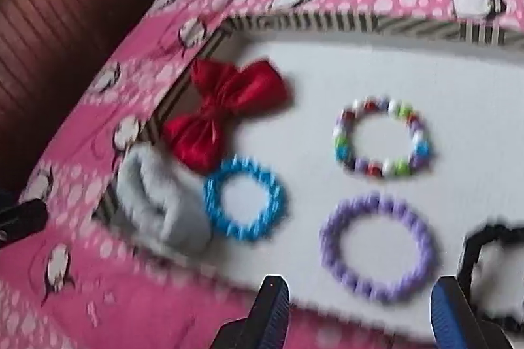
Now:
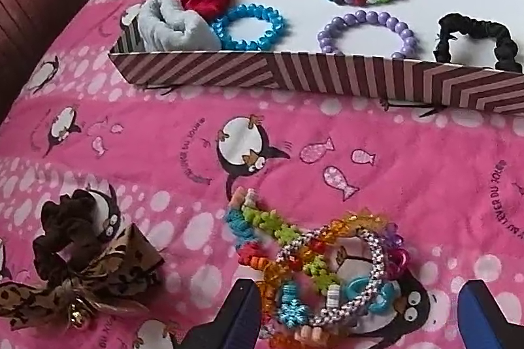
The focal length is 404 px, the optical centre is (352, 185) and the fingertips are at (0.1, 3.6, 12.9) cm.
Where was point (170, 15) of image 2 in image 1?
[150, 187]
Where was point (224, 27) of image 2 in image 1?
[216, 188]
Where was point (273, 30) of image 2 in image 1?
[269, 209]
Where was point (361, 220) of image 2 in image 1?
out of view
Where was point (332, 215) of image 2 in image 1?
out of view
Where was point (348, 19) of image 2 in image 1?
[357, 207]
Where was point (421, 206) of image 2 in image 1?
out of view
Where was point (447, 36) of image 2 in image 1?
[473, 260]
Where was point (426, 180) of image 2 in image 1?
out of view
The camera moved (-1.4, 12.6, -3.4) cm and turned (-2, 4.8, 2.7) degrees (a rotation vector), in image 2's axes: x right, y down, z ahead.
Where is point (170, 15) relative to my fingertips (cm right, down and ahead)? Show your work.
Same point in image 1: (150, 187)
Lens distortion: too large to triangulate
Estimated depth ≈ 25.6 cm
Right of the camera ≈ -13.4 cm
Down from the camera ≈ -12.5 cm
From the fingertips = (right, down, depth) - fingertips = (-13.4, -12.5, 25.6) - (0.1, 3.6, 12.9) = (-13.5, -16.1, 12.7) cm
Is that point where the fingertips would close? no
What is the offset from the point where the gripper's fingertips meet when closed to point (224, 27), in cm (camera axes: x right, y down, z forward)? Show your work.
Same point in image 1: (216, 188)
Lens distortion: too large to triangulate
Estimated depth ≈ 29.9 cm
Right of the camera ≈ -10.5 cm
Down from the camera ≈ -12.9 cm
From the fingertips = (right, down, depth) - fingertips = (-10.5, -12.9, 29.9) - (0.1, 3.6, 12.9) = (-10.6, -16.5, 17.0) cm
Is that point where the fingertips would close? no
